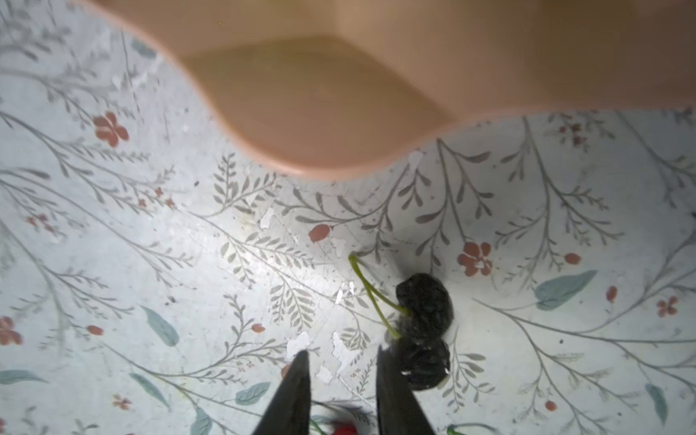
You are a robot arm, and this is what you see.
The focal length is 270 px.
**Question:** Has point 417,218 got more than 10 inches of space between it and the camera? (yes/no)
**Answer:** No.

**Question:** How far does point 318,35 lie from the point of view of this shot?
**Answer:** About 3.3 inches.

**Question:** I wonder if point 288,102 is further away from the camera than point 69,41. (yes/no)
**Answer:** No.

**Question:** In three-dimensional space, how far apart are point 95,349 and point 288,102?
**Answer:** About 6.9 inches.

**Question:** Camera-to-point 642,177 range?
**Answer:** About 5.0 inches.

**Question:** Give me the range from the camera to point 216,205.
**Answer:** About 5.0 inches.

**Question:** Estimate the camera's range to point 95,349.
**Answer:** About 5.7 inches.

